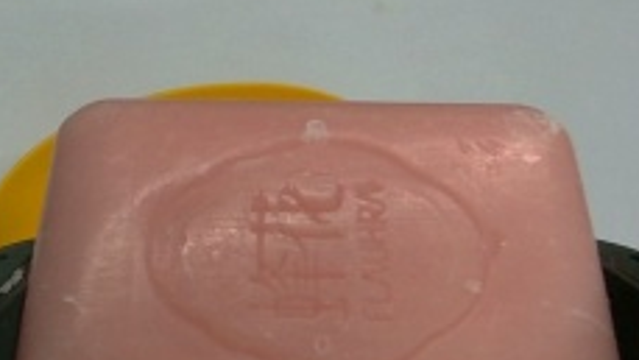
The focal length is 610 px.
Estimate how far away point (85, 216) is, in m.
0.074
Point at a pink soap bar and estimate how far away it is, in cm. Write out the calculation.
Position in the image: (319, 311)
Endpoints: (30, 289), (605, 294)
Apparent span = √((605 - 30)² + (294 - 289)²) = 575 px
True span ≈ 6.9 cm
Distance from the camera = focal length × true span / apparent span = 610 × 6.9 / 575 = 7.3 cm
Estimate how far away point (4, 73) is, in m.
0.251
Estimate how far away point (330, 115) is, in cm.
7.9
